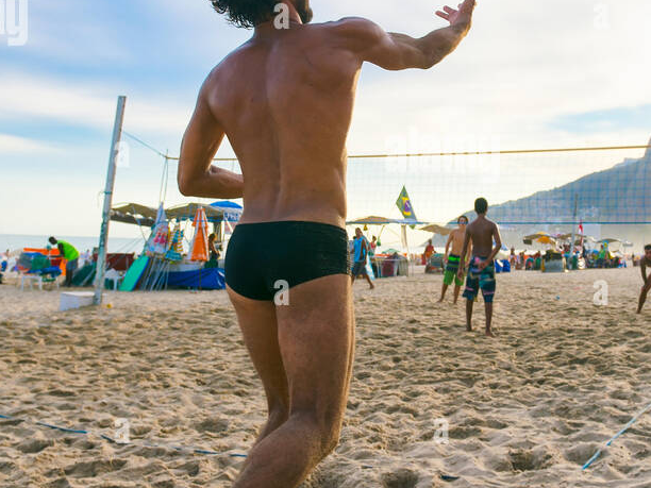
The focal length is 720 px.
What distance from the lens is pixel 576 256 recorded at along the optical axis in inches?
1249

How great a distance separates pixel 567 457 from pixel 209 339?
4.68 m

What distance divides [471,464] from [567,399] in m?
1.44

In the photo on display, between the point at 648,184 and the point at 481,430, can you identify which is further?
the point at 648,184

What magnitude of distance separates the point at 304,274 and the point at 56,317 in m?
8.38

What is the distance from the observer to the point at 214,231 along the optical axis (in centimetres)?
1919

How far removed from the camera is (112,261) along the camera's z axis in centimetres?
1700

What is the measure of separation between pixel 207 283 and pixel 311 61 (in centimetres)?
1448

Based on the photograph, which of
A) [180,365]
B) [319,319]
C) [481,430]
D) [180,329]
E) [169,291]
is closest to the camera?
[319,319]

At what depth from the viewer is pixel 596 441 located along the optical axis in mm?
3275

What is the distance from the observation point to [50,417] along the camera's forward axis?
411 cm

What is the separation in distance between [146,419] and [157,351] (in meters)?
2.52

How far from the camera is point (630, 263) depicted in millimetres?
46860

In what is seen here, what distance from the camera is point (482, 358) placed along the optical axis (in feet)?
19.1

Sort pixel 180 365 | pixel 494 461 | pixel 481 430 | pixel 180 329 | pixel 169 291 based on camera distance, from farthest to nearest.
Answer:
pixel 169 291
pixel 180 329
pixel 180 365
pixel 481 430
pixel 494 461

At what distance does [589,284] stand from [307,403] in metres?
17.7

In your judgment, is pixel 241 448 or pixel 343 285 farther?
pixel 241 448

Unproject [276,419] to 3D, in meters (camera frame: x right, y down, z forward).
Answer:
(-0.11, 0.43, 1.83)

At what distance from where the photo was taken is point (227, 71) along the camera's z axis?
1.88m

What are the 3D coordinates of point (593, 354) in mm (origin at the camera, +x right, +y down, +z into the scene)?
(2280, 946, 5914)

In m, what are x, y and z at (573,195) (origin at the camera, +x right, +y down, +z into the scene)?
(8.54, -1.68, 23.73)

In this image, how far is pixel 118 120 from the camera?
10507 millimetres
